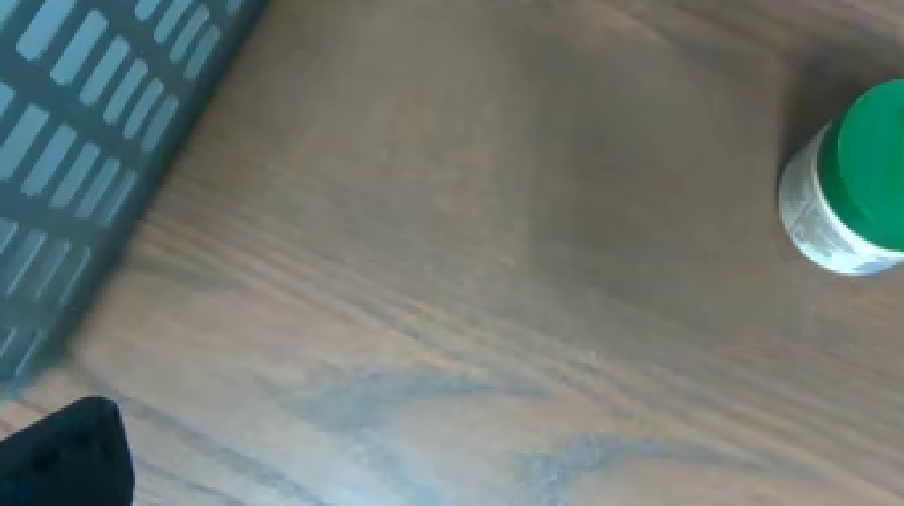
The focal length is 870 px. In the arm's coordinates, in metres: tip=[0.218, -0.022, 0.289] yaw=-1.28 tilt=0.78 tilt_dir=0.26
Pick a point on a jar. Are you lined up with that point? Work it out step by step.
Jar: pixel (894, 176)
Where the gripper would land if it went straight down: (496, 438)
Offset right in the image ~ 0.151 m
Offset up in the image ~ 0.097 m
Image right, in the arm's axes = (cos(yaw), sin(yaw)) = (cos(-1.28), sin(-1.28)) = (0.287, -0.958)
Image up, in the arm's axes = (-sin(yaw), cos(yaw)) = (0.958, 0.287)
Move = offset right * image right + offset up * image up = 0.151 * (0.287, -0.958) + 0.097 * (0.958, 0.287) = (0.136, -0.117) m
Target = tip + move = (0.218, -0.022) + (0.136, -0.117) = (0.354, -0.139) m
Distance to move = sqrt(0.136**2 + (-0.117)**2) = 0.179 m
Lined up (within 0.02 m)? 0.179 >= 0.02, so no
